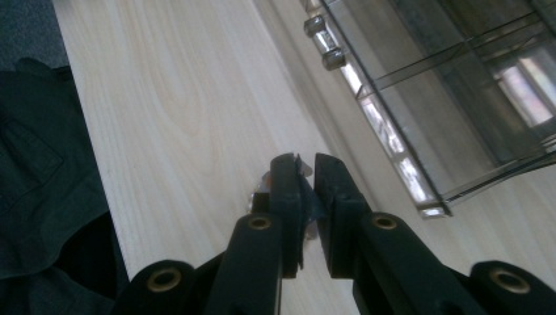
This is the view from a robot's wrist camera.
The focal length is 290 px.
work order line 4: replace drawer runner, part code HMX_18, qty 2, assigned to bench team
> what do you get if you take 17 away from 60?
43
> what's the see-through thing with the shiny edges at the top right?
a clear plastic box or tray
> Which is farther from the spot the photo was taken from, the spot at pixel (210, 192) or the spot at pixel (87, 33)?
The spot at pixel (87, 33).
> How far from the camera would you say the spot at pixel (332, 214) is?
Approximately 78 mm.
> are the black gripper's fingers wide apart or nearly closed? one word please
closed
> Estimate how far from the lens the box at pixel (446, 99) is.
Approximately 196 mm.
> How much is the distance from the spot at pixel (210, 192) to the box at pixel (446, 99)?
Approximately 172 mm.
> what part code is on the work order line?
HMX_18
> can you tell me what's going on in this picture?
a black gripper is reaching down to a small object on a pale wooden surface, with a clear plastic container to the right and some dark fabric on the left.
